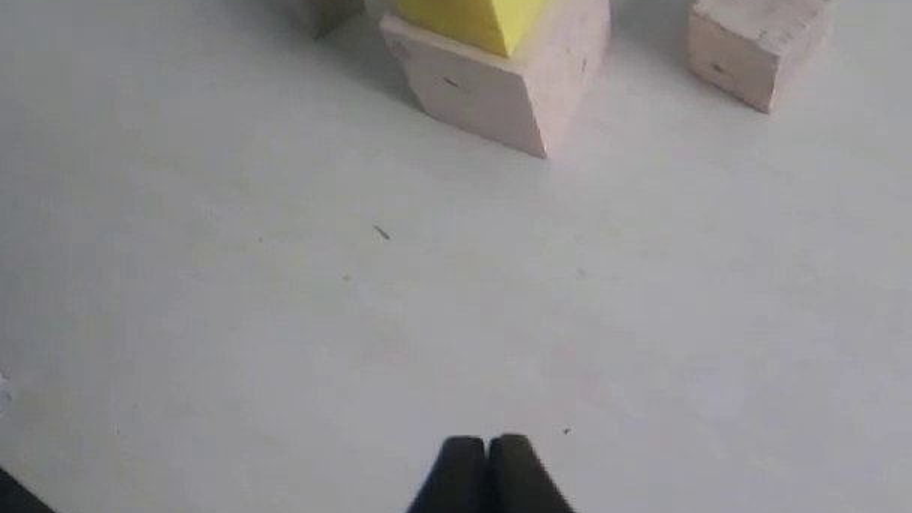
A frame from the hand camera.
**By how much, and which way, is the small cube off to the side of the gripper? Tell me briefly.**
Best guess: 0.13 m to the right.

**How deep is the small cube relative to the fingertips, in the gripper's pointing direction? Tell me briefly.**
About 0.26 m along the axis.

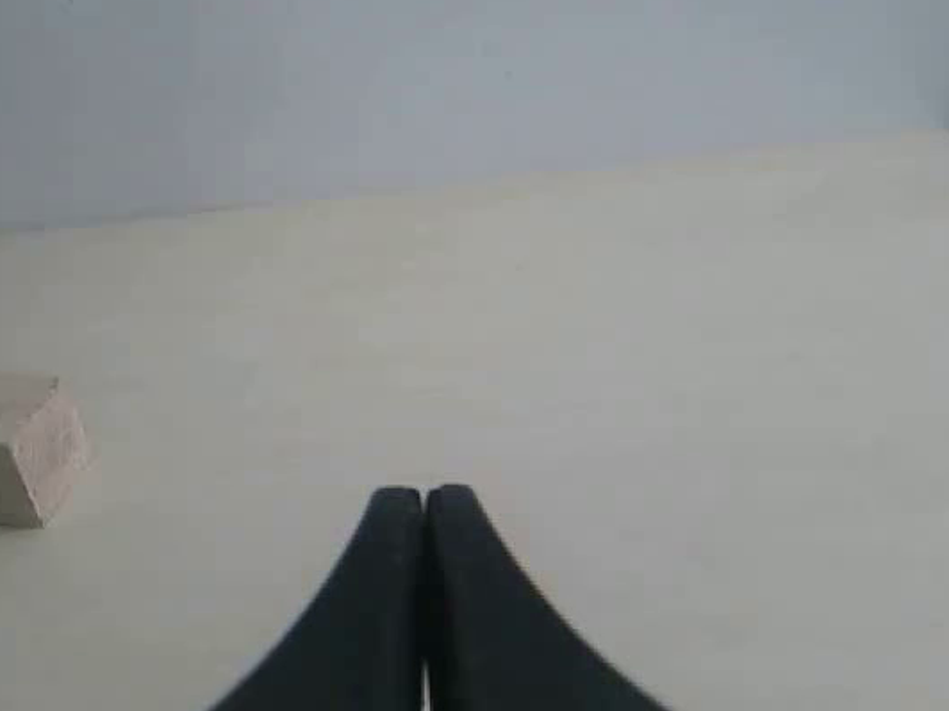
**By how much, and which way, is the small wood cube off to the side of the gripper? Tell me briefly.**
Best guess: 0.18 m to the left.

**How deep is the small wood cube relative to the fingertips, in the gripper's pointing direction? Tell me briefly.**
About 0.24 m along the axis.

